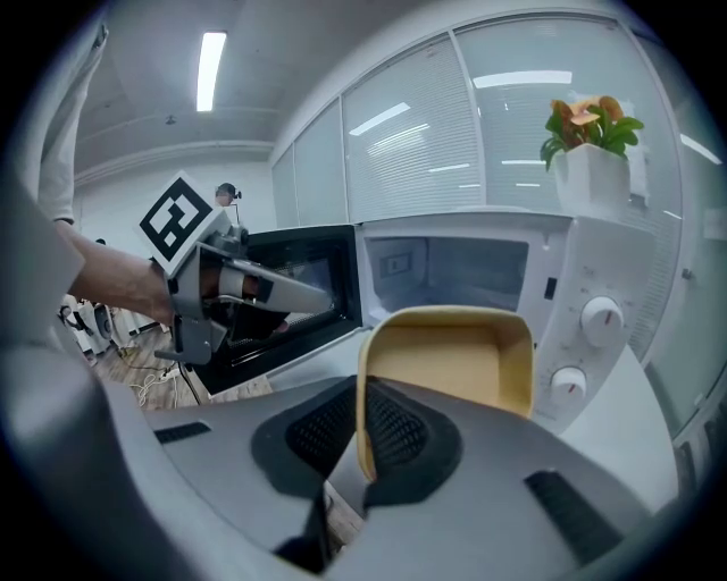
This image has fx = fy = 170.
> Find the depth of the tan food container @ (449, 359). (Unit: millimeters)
around 143mm
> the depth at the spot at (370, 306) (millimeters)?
around 399mm
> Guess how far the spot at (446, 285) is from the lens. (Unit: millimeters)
around 513mm
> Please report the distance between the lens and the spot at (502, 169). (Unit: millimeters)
around 587mm
